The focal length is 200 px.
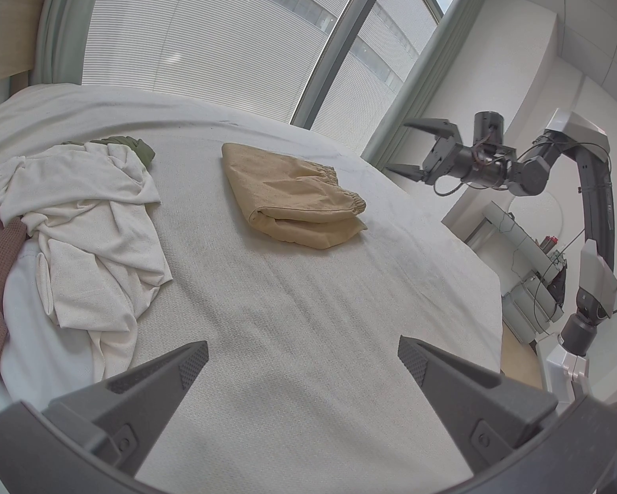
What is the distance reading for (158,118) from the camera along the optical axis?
39.7 cm

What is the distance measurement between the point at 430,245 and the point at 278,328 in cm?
55.4

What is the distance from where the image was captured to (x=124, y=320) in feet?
0.352

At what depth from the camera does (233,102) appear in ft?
3.320

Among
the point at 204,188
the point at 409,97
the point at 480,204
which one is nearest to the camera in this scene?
the point at 204,188

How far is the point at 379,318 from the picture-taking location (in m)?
0.259

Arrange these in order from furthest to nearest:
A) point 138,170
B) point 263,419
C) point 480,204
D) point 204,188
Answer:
1. point 480,204
2. point 204,188
3. point 138,170
4. point 263,419

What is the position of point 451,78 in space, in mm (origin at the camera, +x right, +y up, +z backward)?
(1363, 1560, -1321)

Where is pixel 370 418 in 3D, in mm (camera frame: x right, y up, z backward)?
(58, -157, -151)

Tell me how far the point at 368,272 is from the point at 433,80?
209.3cm

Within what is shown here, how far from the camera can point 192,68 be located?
2.478 ft

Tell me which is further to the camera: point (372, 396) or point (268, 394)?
point (372, 396)

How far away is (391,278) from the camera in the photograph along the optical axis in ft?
1.117

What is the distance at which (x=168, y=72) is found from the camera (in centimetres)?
69.9

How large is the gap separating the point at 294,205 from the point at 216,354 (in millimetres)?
216

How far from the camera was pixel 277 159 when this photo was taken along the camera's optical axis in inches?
16.37

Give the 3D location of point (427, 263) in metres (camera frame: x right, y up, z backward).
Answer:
(0.283, -0.040, -0.450)

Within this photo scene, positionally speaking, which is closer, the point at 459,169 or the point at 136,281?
the point at 136,281

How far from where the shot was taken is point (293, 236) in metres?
0.273

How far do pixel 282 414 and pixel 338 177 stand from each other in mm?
629

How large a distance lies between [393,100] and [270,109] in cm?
108.8

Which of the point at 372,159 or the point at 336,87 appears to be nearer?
the point at 336,87

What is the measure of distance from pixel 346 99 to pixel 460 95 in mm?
1147
